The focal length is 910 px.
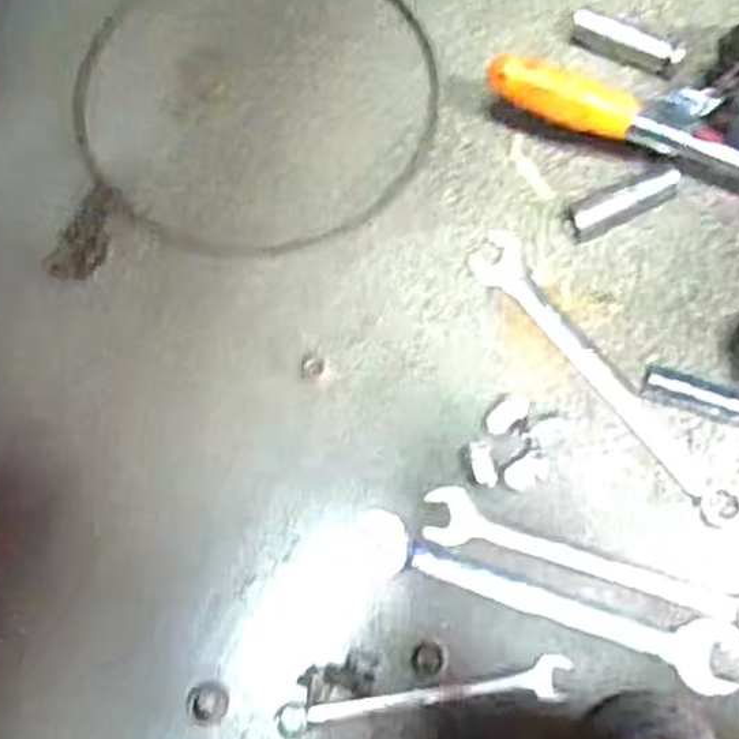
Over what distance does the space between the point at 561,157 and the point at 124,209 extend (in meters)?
0.306

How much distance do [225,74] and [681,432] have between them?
1.324 feet

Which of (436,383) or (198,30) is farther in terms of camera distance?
(198,30)

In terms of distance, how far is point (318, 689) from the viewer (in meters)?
0.550

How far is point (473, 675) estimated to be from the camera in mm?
554

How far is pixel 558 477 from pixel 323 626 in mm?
173

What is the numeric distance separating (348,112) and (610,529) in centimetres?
33.8

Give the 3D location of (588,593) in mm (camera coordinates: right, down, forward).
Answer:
(136, 139, 564)

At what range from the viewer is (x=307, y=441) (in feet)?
1.940

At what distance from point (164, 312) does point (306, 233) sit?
11.2 cm

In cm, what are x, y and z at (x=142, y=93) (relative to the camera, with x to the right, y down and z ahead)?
(-16.3, -19.8, 64.8)

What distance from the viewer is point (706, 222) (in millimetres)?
626

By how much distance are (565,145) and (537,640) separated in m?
0.332

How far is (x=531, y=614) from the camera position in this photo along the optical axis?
22.01 inches

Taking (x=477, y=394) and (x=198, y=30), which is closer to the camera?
(x=477, y=394)

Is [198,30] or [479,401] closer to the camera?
[479,401]

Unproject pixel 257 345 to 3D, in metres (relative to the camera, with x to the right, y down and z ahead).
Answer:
(-0.076, -0.016, 0.610)

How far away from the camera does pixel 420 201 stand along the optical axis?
2.068 ft

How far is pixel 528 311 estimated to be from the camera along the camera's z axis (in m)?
0.608

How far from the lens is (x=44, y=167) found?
0.632 m

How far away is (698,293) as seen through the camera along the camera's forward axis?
0.614 meters
